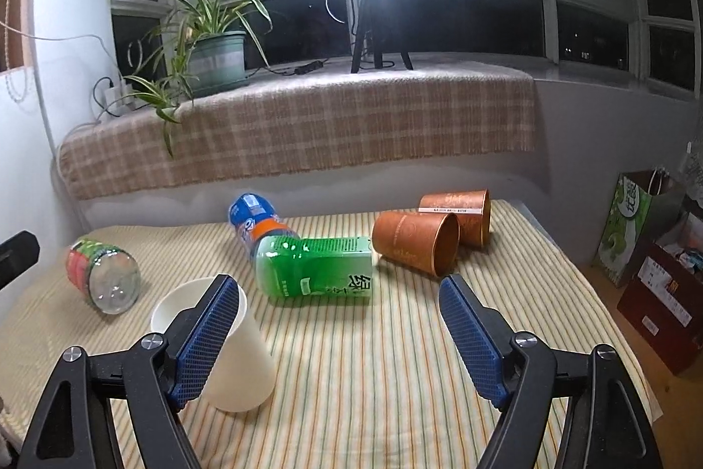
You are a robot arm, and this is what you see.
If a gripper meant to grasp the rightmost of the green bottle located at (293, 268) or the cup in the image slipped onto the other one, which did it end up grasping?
The green bottle.
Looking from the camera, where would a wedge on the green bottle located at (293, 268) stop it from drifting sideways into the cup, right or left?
Right.
